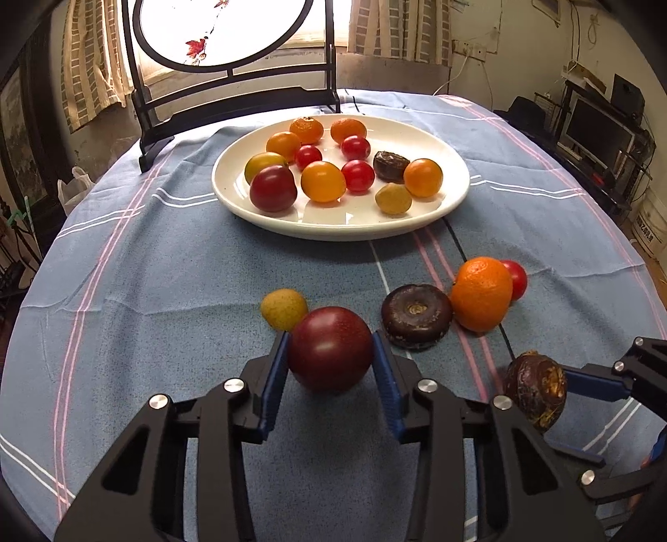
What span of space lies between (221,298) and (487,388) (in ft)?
0.582

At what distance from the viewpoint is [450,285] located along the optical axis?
16.8 cm

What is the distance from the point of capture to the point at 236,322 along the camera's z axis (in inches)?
5.99

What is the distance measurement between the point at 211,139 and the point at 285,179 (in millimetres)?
255

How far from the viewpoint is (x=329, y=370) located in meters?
0.100

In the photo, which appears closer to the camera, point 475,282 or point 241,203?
point 475,282

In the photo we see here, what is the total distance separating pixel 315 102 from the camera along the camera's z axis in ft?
1.235

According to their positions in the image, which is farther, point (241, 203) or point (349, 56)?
point (349, 56)

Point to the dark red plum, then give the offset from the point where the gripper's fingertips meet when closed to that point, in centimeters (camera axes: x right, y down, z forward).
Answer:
(330, 348), offset (0.1, -0.5, -3.0)

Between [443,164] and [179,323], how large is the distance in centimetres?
28.7

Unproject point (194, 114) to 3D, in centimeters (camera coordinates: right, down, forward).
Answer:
(-23.9, -28.3, 34.1)

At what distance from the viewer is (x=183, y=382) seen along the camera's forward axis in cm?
12.4

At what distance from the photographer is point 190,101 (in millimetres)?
816

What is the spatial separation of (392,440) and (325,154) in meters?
0.289

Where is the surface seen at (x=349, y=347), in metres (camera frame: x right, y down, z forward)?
(0.008, 0.030, 0.103)

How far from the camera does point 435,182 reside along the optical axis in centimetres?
20.0

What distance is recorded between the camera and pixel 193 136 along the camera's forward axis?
37.7 cm

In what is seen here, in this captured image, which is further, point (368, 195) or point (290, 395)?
point (368, 195)
